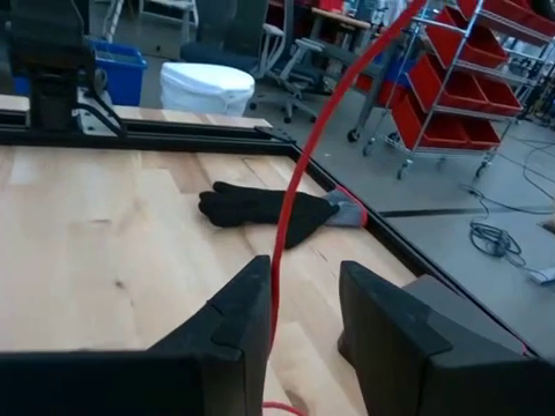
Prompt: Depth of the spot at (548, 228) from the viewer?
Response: Roughly 2.83 m from the viewpoint.

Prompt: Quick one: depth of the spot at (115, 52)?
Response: About 1.88 m from the camera.

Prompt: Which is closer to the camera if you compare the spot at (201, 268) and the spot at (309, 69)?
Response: The spot at (201, 268), it seems.

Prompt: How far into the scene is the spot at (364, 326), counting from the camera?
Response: It's roughly 0.08 m from the lens.

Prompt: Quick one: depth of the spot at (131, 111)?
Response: 0.66 m or so.

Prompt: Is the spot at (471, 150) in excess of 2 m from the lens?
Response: yes

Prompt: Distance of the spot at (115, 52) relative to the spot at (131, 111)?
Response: Roughly 1.48 m.

